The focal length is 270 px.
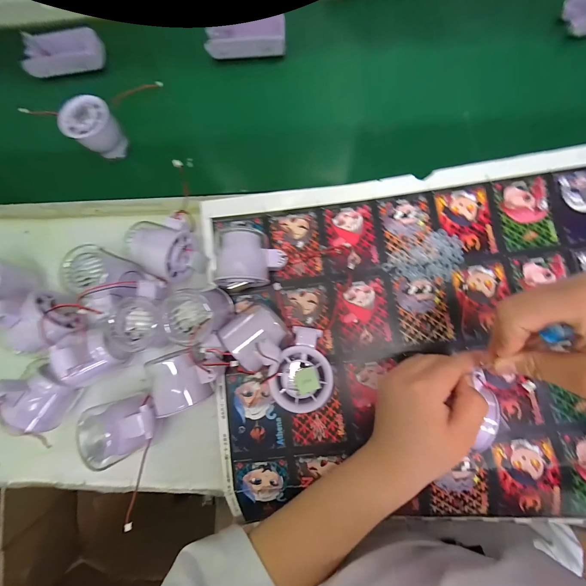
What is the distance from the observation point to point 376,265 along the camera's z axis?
315mm

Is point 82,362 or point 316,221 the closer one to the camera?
point 82,362

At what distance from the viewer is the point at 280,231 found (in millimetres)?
327

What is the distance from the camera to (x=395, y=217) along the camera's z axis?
12.69 inches

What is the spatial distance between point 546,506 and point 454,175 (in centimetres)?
36.3

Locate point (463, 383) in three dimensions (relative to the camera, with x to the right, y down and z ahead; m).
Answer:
(0.145, 0.077, 0.228)

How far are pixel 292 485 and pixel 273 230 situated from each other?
0.285m

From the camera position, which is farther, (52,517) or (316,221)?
(52,517)

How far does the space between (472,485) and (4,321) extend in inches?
19.52

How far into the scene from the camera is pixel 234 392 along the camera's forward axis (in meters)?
0.301

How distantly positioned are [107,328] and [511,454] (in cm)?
43.1

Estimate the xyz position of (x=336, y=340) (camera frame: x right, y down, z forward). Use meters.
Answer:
(0.050, 0.054, 0.307)

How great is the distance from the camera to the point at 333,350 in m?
0.306

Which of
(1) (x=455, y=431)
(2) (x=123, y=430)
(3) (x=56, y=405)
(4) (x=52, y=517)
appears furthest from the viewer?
(4) (x=52, y=517)

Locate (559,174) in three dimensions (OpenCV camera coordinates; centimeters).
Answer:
(30.6, -13.7, 30.8)

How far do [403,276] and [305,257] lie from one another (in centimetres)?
11.6

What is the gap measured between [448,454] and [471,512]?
131 mm

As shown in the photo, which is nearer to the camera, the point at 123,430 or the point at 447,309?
the point at 123,430

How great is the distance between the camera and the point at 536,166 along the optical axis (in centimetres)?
31.0

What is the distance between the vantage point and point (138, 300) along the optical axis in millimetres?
289

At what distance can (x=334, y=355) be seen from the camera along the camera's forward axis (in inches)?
11.99

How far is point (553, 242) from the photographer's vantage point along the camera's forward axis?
30.2cm

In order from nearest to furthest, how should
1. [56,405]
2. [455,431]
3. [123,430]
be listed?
1. [455,431]
2. [123,430]
3. [56,405]
